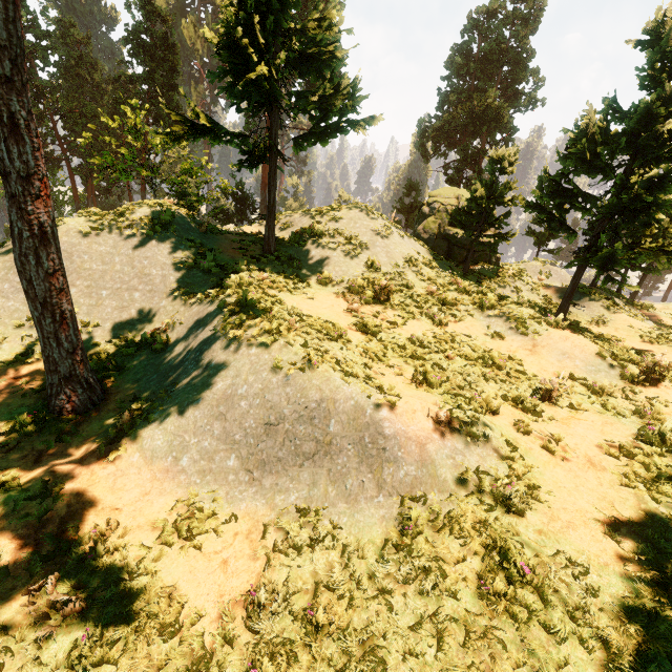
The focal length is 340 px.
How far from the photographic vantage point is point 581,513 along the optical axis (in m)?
5.29

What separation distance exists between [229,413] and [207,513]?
5.91 feet

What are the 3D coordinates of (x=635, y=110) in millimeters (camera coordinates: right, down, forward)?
(9459, -7106, 10602)

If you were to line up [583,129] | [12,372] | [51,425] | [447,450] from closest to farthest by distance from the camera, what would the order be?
[447,450]
[51,425]
[12,372]
[583,129]

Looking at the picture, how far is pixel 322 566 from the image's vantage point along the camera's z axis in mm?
4984

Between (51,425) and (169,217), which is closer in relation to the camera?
(51,425)

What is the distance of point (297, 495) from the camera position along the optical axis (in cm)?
600

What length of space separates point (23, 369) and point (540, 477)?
12502 millimetres

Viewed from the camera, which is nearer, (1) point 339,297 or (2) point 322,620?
(2) point 322,620

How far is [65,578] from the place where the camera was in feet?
15.8

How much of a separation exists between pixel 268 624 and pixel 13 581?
363cm

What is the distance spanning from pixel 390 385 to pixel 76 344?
7024 mm

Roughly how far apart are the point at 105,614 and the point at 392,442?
183 inches

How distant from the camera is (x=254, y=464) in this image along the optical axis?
6.42m

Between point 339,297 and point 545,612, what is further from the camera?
point 339,297

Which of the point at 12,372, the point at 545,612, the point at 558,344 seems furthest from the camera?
the point at 558,344

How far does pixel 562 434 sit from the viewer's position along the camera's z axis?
689cm

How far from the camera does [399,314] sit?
38.7ft

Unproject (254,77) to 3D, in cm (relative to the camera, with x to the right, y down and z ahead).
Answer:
(-209, -664, 862)

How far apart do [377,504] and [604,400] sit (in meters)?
6.91

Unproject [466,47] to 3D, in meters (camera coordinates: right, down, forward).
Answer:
(12.19, -26.87, 31.33)

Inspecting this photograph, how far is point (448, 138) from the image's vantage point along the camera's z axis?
3406 cm

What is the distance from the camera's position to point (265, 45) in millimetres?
9109
